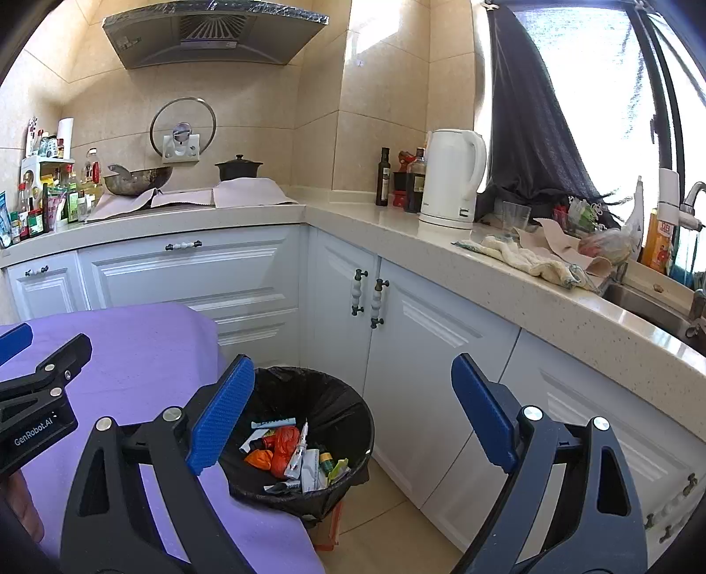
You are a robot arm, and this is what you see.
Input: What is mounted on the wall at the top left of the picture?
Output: It is a range hood.
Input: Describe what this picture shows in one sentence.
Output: Black and blue grippers are held in a kitchen with pale cabinets, a long counter with cooking items on it, a purple-covered surface and a black-lined bin holding rubbish.
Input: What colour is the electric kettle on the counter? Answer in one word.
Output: White
Input: depth from camera for the spot at column 171, row 403
Use a full sentence.
Output: From where the picture was taken, the spot at column 171, row 403 is about 26.8 cm away.
